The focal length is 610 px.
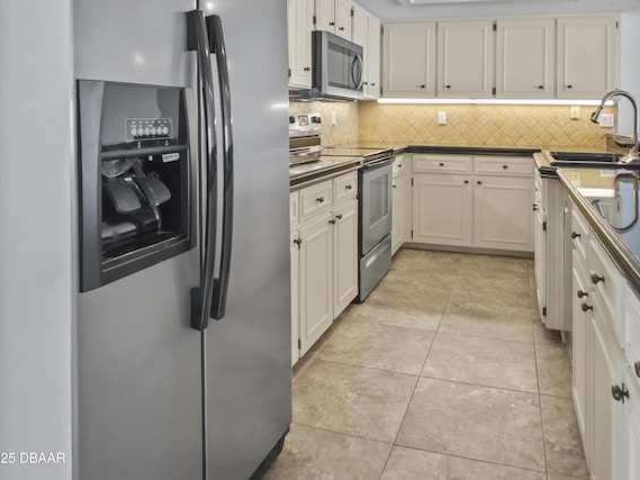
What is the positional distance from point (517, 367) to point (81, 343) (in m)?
2.16

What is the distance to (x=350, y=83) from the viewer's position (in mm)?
4035

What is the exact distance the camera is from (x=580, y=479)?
6.05ft

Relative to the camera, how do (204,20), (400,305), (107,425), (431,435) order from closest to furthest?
(107,425) < (204,20) < (431,435) < (400,305)

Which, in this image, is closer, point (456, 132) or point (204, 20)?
point (204, 20)

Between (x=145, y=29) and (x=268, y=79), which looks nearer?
(x=145, y=29)

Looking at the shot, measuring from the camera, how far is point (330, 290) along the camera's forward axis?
3.04 meters

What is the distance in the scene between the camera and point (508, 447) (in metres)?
2.04

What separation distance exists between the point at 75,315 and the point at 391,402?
161 centimetres

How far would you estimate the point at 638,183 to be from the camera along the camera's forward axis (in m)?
2.19

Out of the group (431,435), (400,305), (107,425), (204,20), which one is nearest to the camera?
(107,425)

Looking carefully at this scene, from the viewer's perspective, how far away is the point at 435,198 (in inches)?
206

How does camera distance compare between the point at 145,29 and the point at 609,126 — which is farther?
the point at 609,126

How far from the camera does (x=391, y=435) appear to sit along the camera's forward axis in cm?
214

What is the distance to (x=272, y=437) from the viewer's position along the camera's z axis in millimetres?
1894

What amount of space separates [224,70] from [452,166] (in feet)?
13.0

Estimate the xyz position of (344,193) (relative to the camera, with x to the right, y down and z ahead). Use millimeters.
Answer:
(132, -245, 3215)

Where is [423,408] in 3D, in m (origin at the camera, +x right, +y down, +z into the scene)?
(0.40, 0.66, 2.34)

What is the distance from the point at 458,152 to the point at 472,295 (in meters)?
1.60

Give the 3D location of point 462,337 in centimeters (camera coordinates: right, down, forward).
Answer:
(74, 51, 313)

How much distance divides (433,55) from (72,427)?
4804 mm

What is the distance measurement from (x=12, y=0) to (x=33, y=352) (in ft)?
1.53

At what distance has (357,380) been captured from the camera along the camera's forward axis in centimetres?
261
